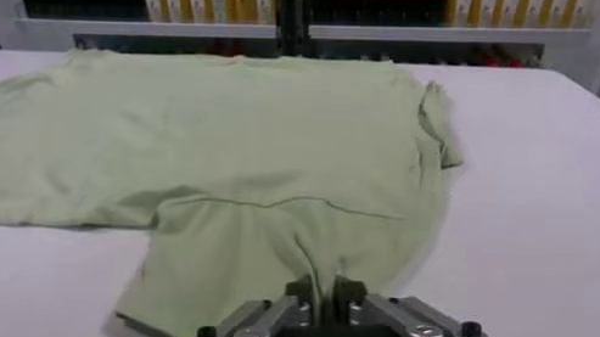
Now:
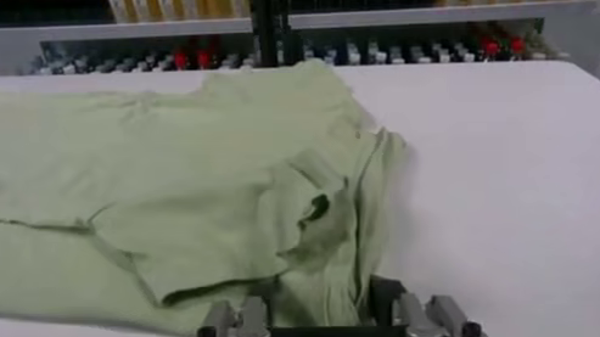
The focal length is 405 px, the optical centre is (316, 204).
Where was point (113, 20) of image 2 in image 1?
[148, 18]
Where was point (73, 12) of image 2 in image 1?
[111, 9]
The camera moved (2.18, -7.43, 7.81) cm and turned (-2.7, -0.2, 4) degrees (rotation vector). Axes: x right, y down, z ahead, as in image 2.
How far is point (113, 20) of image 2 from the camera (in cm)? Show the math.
In image 1: (148, 18)
Lens distortion: small
With the camera's turn undone = (148, 18) rotated by (2.7, 0.2, -4) degrees = (132, 7)
Shift in x = 132 - 113 = 19 px
Pixels from centre = 132 - 316 = -184 px
Depth = (focal length * move right - pixels from centre * move ahead) / shift = (405 * 2.18 - (-184) * 7.81) / 19 = (882.9 - (-1437.04)) / 19 = 2319.94 / 19 = 122.1 cm
